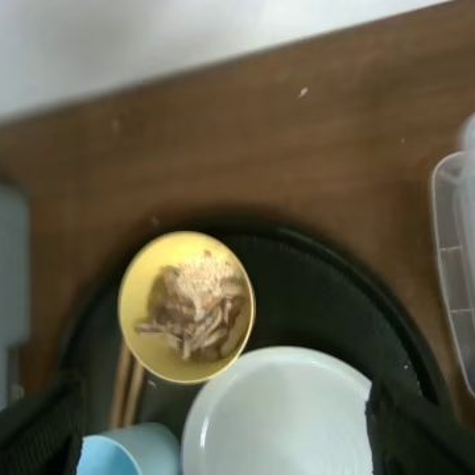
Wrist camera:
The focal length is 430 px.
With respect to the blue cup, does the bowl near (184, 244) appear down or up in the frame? up
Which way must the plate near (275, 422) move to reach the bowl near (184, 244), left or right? left
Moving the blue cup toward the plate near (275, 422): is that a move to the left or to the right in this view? right
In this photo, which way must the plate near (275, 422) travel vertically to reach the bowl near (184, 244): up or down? up
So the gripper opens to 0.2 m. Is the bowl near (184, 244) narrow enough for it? yes
